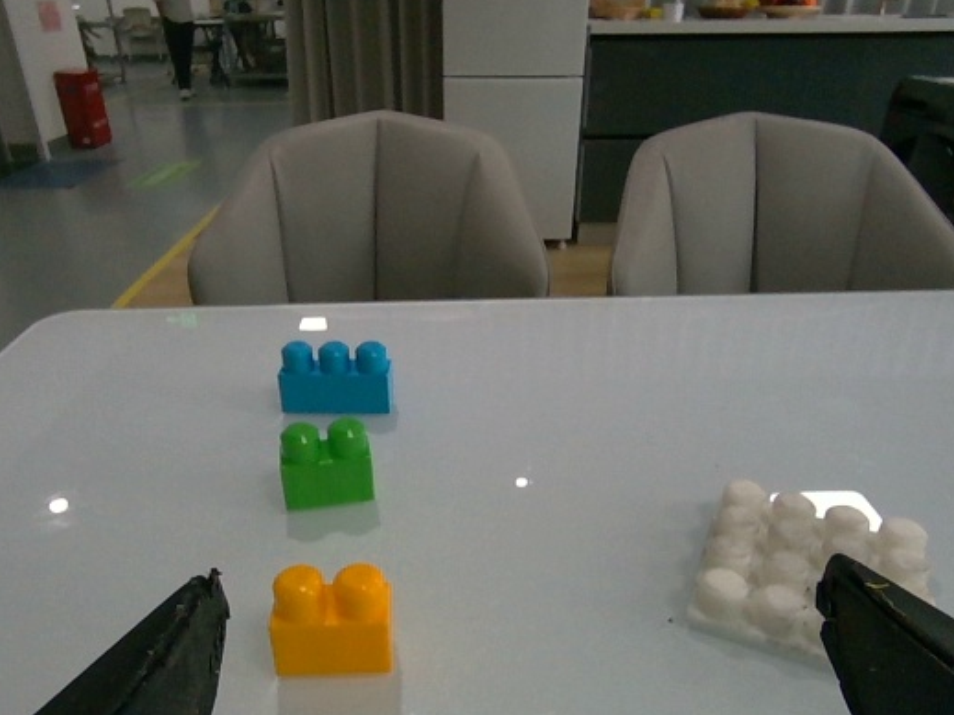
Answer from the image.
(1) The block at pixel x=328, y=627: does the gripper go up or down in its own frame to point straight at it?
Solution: Move the gripper down.
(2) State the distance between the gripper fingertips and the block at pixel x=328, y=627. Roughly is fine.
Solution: My estimate: 30 cm.
